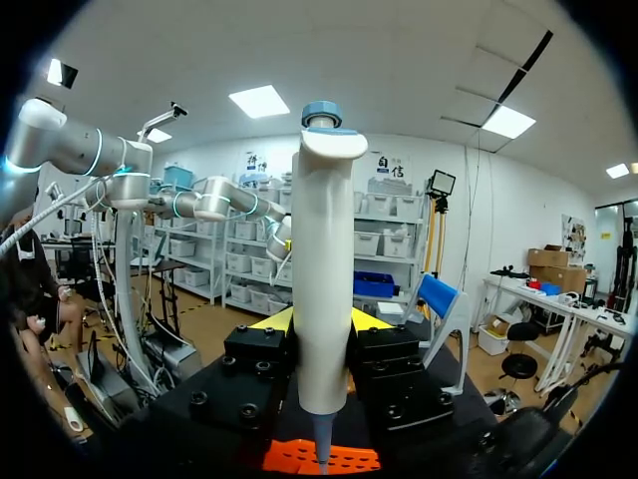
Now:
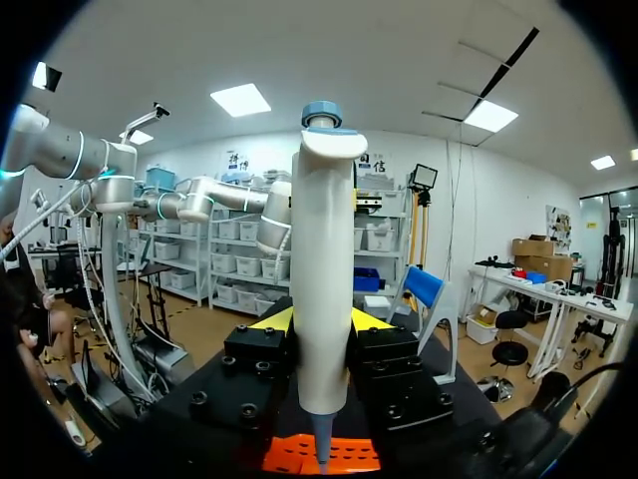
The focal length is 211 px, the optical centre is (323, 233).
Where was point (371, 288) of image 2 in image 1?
[385, 294]
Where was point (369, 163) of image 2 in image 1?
[387, 167]
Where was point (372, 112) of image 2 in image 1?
[391, 116]
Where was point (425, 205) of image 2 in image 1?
[442, 211]
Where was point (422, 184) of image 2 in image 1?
[439, 190]
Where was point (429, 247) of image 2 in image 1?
[445, 255]
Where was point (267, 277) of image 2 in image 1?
[281, 279]
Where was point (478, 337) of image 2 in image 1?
[488, 348]
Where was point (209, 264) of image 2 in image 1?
[224, 264]
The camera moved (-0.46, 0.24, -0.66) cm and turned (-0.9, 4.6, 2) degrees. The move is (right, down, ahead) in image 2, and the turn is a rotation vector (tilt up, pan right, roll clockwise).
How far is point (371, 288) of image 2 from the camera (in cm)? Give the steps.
In image 1: (385, 294)
Lens distortion: small
Corrected for the turn = (385, 294) rotated by (0.9, -4.6, -2) degrees = (369, 287)
Parallax in x = 369 - 371 = -2 px, too small to triangulate
Depth ≈ 208.4 cm
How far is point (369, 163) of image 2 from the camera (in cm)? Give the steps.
In image 1: (387, 167)
Lens distortion: small
Corrected for the turn = (387, 167) rotated by (0.9, -4.6, -2) degrees = (367, 163)
Parallax in x = 367 - 369 = -2 px, too small to triangulate
Depth ≈ 269.9 cm
